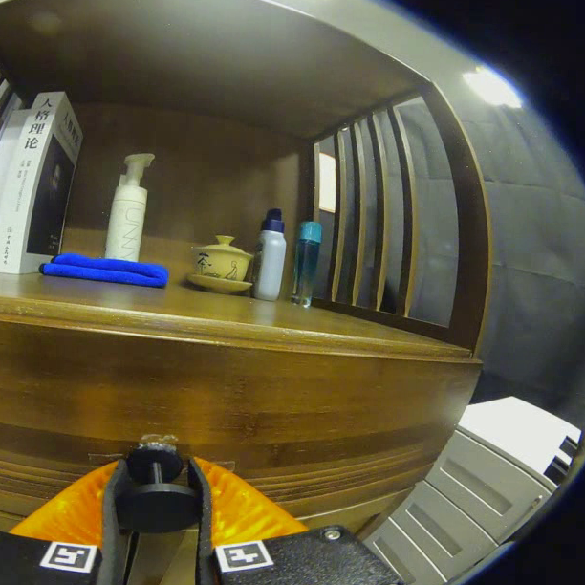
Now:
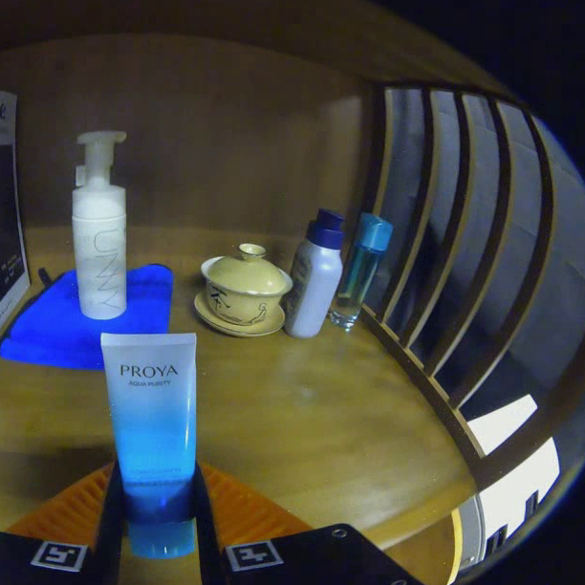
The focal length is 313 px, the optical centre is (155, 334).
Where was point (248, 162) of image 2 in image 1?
[222, 199]
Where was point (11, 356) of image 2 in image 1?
[51, 270]
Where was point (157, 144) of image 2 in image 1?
[165, 183]
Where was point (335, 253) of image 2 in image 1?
[281, 235]
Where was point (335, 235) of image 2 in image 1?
[279, 224]
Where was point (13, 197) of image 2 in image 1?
[67, 200]
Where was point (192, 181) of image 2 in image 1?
[185, 209]
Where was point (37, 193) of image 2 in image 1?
[81, 204]
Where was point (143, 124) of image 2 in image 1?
[158, 170]
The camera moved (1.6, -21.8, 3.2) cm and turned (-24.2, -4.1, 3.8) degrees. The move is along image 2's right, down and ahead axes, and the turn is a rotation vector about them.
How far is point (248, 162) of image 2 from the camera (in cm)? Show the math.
In image 1: (222, 199)
Lens distortion: too large to triangulate
Depth ≈ 27.6 cm
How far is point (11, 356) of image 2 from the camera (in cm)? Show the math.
In image 1: (51, 270)
Lens distortion: too large to triangulate
Depth ≈ 23.6 cm
